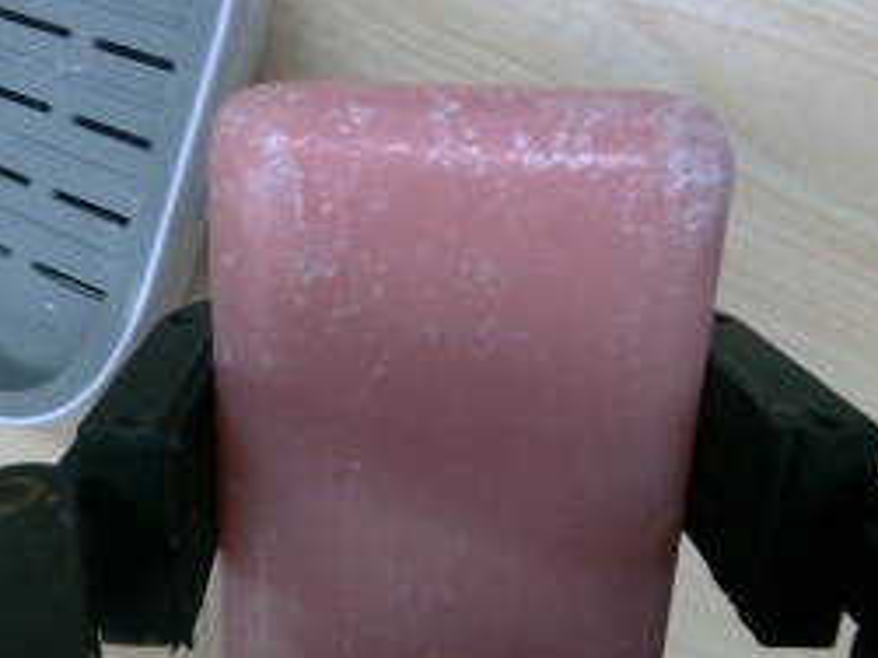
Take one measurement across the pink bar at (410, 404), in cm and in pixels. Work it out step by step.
True size ≈ 4.9 cm
Edges: (222, 404), (694, 404)
Size in pixels = 694 - 222 = 472 px
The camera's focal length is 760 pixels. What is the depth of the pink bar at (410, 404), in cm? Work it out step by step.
Distance from the camera = focal length * true size / size in pixels = 760 * 4.9 / 472 = 7.9 cm
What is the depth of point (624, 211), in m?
0.071
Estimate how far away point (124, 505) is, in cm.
7.2
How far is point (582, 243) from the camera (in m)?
0.072
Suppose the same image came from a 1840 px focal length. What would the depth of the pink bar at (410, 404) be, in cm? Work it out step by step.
Distance from the camera = focal length * true size / size in pixels = 1840 * 4.9 / 472 = 19.1 cm
